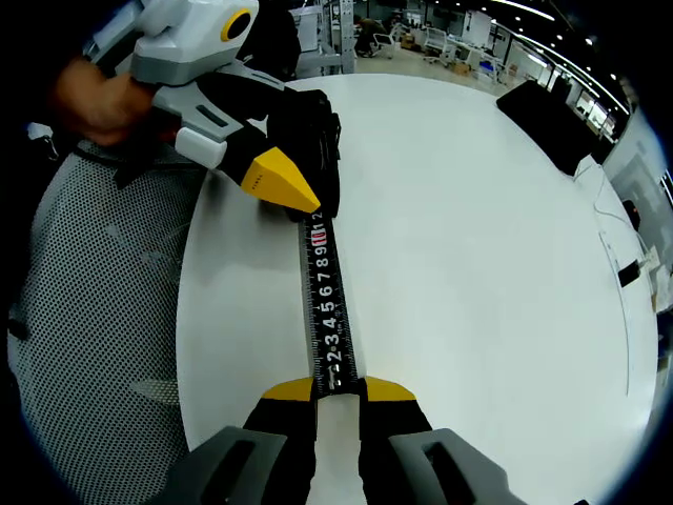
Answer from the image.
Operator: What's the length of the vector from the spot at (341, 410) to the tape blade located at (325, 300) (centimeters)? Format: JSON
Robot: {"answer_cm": 7.2}
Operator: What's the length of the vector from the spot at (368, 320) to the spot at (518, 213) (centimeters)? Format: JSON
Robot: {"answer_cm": 19.9}
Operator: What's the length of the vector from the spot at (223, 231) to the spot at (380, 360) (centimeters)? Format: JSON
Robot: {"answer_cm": 16.2}
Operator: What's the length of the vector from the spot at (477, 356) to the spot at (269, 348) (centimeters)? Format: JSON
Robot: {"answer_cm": 14.6}
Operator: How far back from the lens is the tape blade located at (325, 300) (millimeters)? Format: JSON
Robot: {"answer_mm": 124}
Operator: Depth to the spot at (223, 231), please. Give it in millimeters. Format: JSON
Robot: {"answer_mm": 176}
